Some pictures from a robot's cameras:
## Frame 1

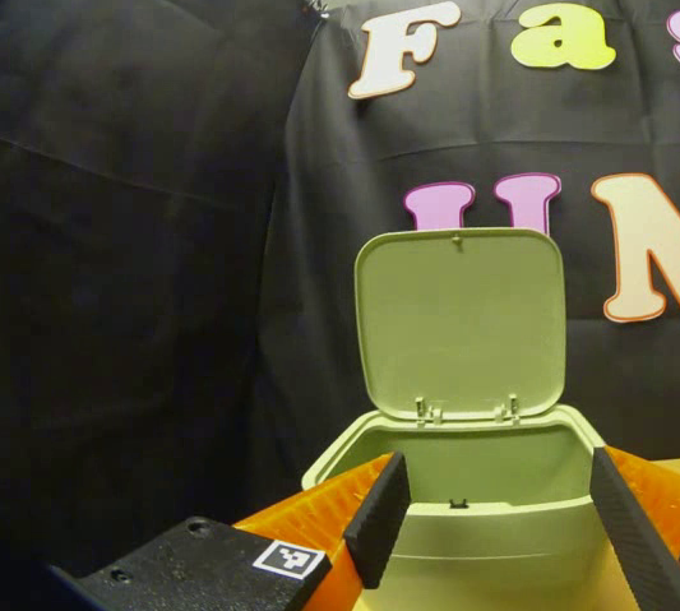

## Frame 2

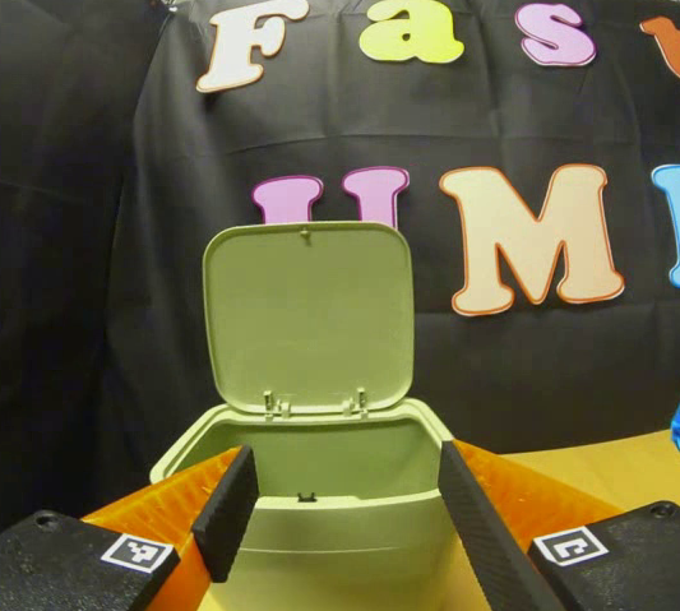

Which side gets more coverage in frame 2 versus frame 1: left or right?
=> right
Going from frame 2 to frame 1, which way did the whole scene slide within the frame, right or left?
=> right
